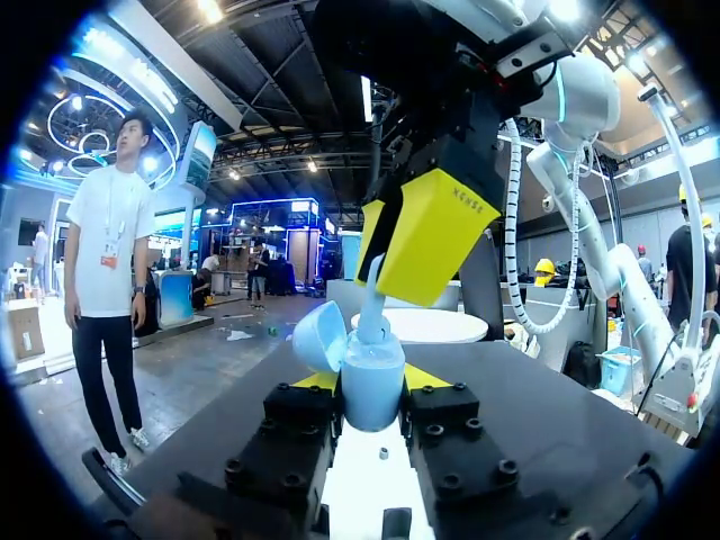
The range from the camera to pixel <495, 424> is 25cm.
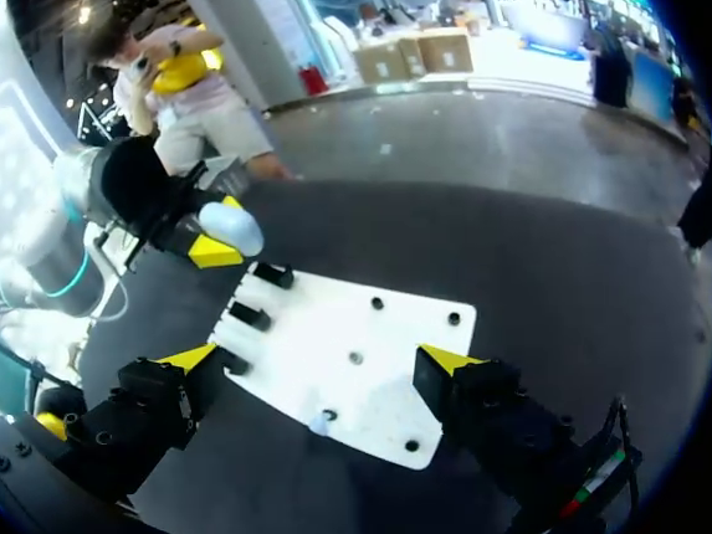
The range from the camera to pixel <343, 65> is 256cm.
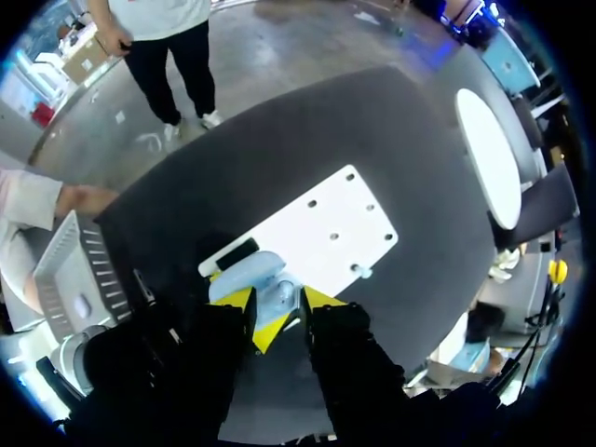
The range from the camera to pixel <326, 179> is 31cm.
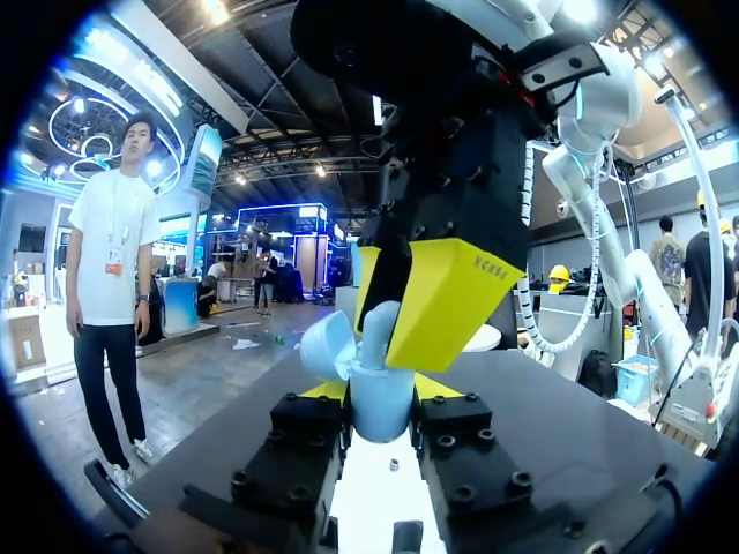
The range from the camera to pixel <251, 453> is 20cm.
